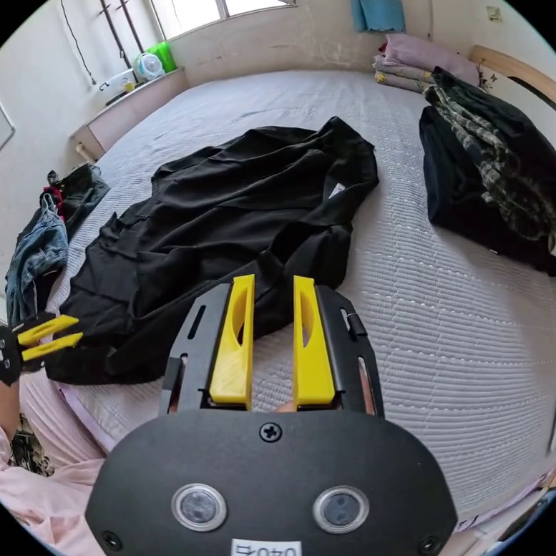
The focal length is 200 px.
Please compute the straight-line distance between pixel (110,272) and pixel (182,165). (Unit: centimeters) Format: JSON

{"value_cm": 39.3}

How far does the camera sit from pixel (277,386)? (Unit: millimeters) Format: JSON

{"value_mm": 245}

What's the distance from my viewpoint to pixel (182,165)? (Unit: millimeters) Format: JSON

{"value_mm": 532}

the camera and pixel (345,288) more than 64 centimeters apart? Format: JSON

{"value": false}

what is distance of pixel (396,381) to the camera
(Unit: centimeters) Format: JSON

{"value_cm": 22.7}

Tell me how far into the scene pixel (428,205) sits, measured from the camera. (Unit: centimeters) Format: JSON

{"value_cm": 34.3}

